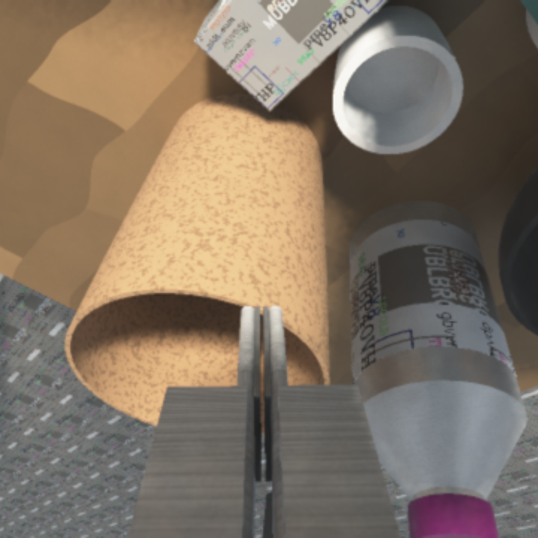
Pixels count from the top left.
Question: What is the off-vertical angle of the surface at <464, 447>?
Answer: 35 deg

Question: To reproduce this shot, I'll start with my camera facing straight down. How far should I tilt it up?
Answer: 46 deg

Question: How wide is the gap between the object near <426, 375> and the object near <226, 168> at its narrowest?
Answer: 2.7 centimetres

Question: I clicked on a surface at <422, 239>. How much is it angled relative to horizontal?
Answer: 90 deg

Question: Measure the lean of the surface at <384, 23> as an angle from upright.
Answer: 3 deg

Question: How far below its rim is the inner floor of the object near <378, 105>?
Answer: 2.5 centimetres

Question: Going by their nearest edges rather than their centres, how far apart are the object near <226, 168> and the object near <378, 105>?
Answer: 2.0 centimetres

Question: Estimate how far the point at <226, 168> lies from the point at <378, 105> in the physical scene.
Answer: 7.8 centimetres

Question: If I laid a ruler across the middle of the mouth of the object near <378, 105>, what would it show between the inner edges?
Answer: 3.9 centimetres

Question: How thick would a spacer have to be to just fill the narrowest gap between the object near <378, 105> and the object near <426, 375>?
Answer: 5.1 centimetres

